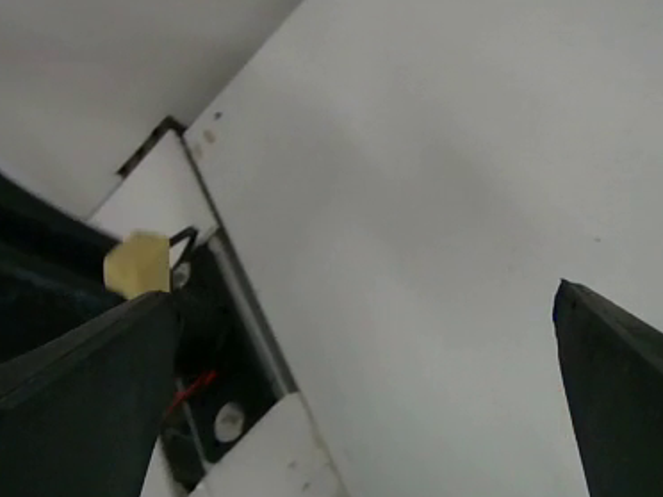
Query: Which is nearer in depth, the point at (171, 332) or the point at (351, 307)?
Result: point at (171, 332)
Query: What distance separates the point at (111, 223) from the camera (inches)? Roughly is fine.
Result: 31
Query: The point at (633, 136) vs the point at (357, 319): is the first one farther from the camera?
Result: nope
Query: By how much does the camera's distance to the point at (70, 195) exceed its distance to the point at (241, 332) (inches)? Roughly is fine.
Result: 10
